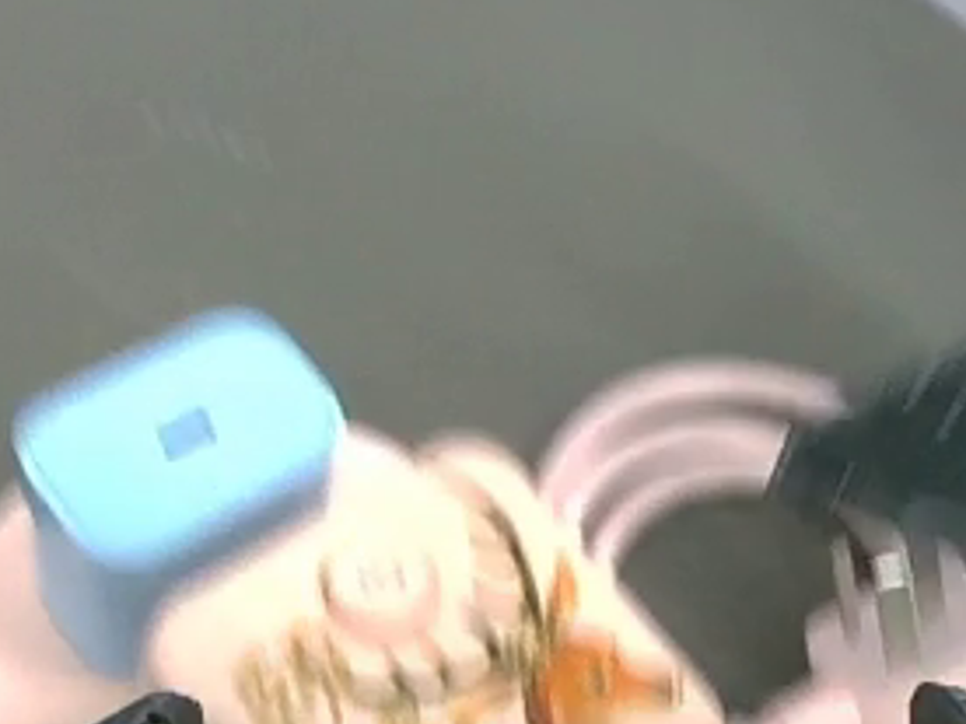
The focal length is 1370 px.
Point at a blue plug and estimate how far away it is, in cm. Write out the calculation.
Pixel: (180, 477)
Edge pixels: (38, 576), (298, 347)
Span in pixels = √((298 - 38)² + (576 - 347)²) = 346 px
Physical span ≈ 4.9 cm
Distance = focal length · physical span / span in pixels = 1370 · 4.9 / 346 = 19.4 cm
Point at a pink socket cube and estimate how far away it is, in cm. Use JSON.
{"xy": [453, 722], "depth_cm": 15.8}
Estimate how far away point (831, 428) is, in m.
0.20
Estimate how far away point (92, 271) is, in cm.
28.3
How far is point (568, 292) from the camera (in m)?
0.31
